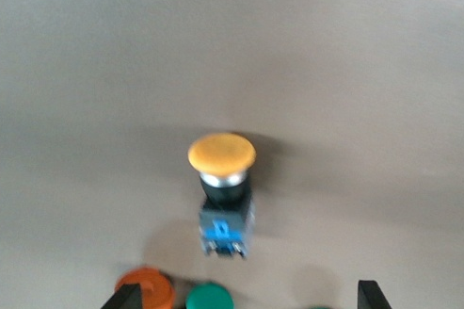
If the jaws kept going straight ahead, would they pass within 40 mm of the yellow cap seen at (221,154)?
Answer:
nope
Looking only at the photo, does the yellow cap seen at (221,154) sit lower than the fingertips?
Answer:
nope
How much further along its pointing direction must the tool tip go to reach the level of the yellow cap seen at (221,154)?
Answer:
approx. 58 mm
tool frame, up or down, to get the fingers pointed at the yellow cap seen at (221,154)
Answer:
up
